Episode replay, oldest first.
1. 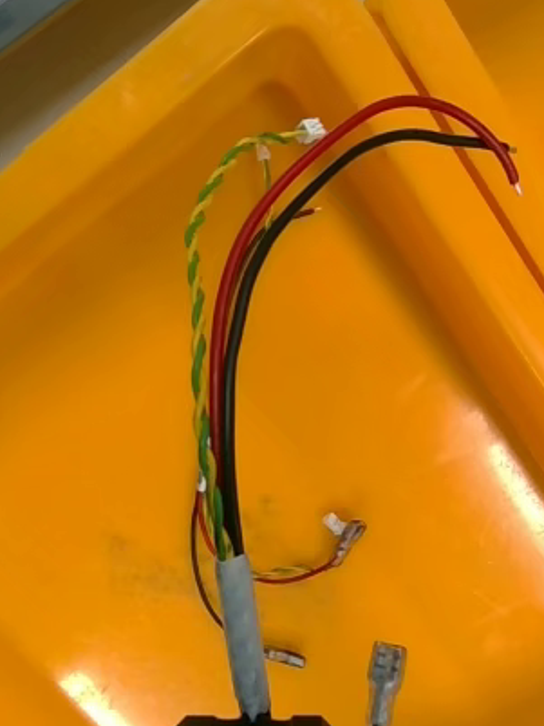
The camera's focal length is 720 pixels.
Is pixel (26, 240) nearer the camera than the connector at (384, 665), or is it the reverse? Pixel (26, 240).
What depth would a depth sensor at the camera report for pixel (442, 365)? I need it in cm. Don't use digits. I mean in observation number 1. Twenty-seven centimetres.
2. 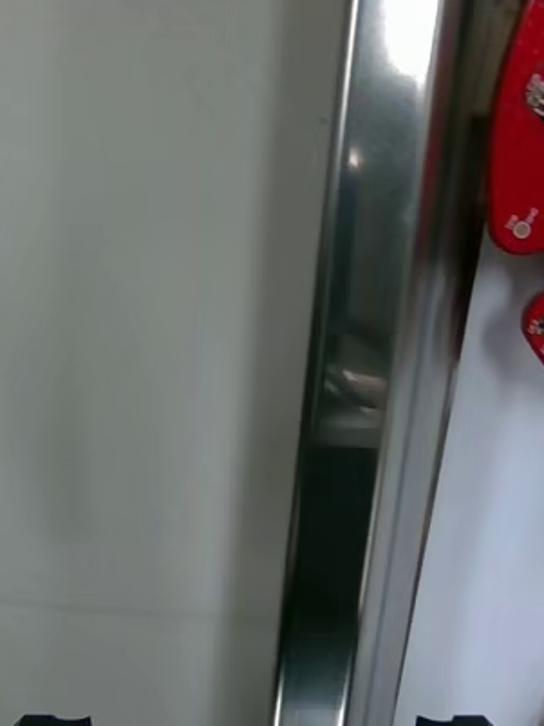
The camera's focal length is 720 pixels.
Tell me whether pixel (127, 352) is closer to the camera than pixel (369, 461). No.
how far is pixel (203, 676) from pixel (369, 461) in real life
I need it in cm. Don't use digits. Seven centimetres.
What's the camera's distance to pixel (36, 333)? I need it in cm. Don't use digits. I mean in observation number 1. Twenty-seven centimetres.
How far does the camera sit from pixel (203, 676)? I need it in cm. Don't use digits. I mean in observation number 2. Thirteen centimetres.
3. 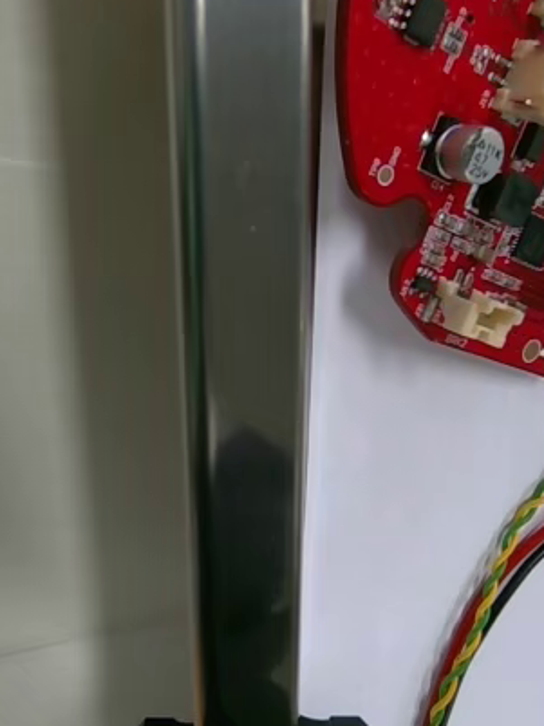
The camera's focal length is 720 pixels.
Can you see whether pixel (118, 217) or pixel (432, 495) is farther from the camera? Pixel (432, 495).
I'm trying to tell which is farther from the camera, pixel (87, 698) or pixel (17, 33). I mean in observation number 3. Pixel (87, 698).
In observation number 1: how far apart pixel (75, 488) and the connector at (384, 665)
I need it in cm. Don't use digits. Fifteen centimetres.
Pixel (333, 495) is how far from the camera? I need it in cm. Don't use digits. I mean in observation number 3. Twelve centimetres.
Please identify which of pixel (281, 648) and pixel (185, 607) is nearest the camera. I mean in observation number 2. Pixel (281, 648).
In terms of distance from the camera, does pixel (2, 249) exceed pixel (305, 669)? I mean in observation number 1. No.
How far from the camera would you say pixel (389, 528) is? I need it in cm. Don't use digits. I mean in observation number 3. Thirteen centimetres.
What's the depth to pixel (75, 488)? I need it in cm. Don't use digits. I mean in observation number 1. Twenty-eight centimetres.
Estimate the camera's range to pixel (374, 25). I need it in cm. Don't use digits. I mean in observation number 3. Nine centimetres.
